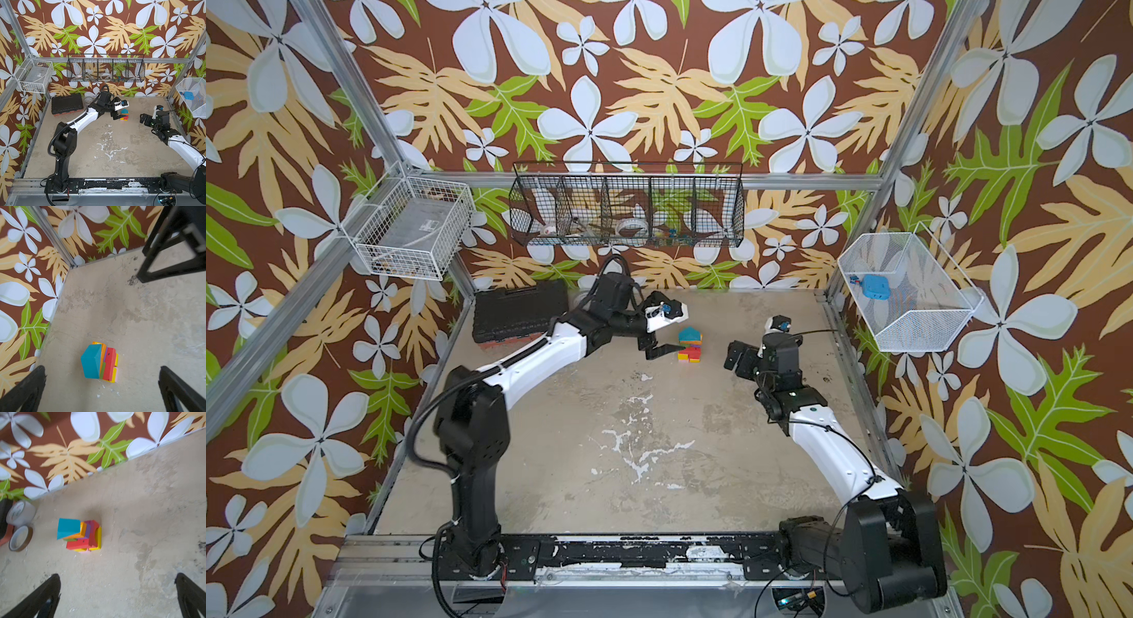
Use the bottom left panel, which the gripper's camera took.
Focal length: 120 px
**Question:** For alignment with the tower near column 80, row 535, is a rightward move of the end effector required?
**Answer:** nope

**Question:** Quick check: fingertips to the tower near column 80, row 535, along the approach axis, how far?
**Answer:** 5.2 in

